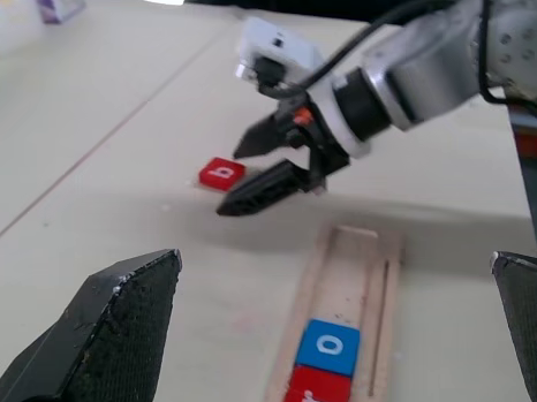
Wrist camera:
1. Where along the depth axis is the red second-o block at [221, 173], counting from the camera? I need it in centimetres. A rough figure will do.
It's about 37 centimetres away.
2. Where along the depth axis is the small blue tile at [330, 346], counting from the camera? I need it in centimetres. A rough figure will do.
It's about 25 centimetres away.
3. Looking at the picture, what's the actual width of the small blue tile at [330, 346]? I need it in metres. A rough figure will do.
Somewhere near 0.03 metres.
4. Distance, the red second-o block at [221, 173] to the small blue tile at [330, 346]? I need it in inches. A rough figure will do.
My estimate is 7 inches.
